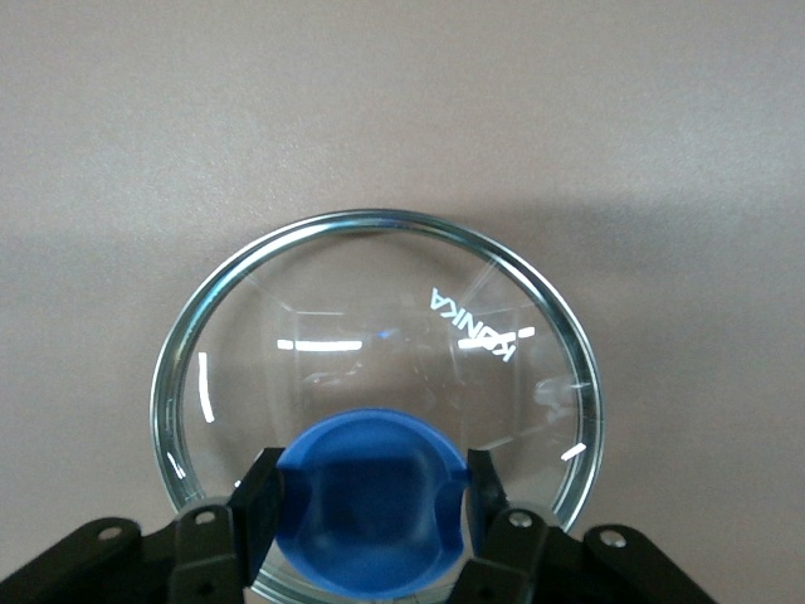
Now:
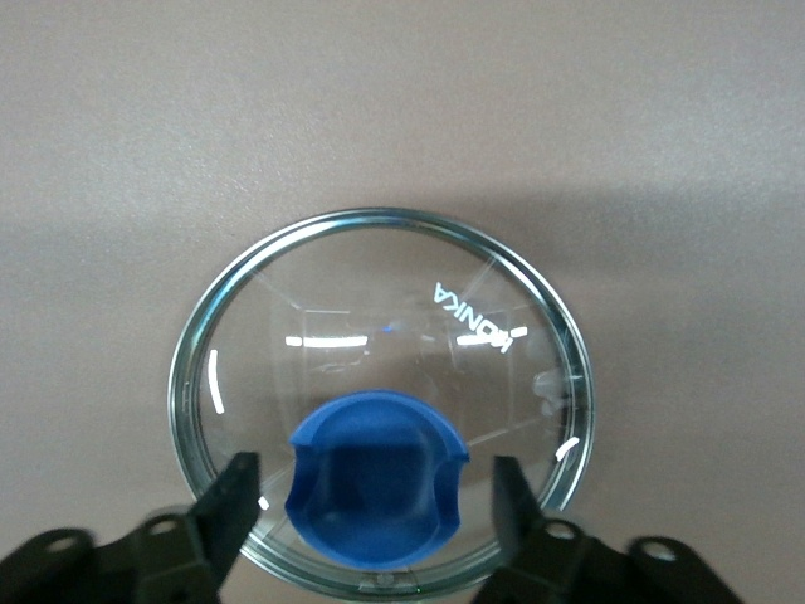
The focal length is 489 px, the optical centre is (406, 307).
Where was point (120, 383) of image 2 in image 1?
[104, 389]
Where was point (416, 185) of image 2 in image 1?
[413, 185]
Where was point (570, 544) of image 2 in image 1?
on the gripper
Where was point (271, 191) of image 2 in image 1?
[262, 191]
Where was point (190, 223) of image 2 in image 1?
[178, 223]
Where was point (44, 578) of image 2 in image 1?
on the gripper
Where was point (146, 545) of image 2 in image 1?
on the gripper
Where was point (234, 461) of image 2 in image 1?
on the gripper
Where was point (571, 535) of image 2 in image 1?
on the gripper
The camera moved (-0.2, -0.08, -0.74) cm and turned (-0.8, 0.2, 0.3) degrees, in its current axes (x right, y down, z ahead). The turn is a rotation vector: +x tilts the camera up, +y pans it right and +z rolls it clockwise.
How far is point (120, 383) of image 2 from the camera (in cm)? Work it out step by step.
Same point in image 1: (104, 389)
Lens distortion: small
With the camera's turn undone = (104, 389) rotated by (0.8, -0.2, -0.3) degrees = (103, 384)
Shift in x = 103 - 120 = -17 px
Pixels from centre = 103 - 406 = -303 px
Depth = (focal length · move right - pixels from centre · move ahead) / shift = (489 · (-0.2) - (-303) · (-0.74)) / (-17) = (-97.8 - 224.22) / (-17) = -322.02 / (-17) = 18.9 cm
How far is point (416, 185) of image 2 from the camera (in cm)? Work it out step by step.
Same point in image 1: (413, 185)
Lens distortion: small
With the camera's turn undone = (413, 185) rotated by (0.8, -0.2, -0.3) degrees = (411, 178)
Shift in y = 178 - 185 = -7 px, too small to triangulate
Depth by eye ≈ 18.4 cm
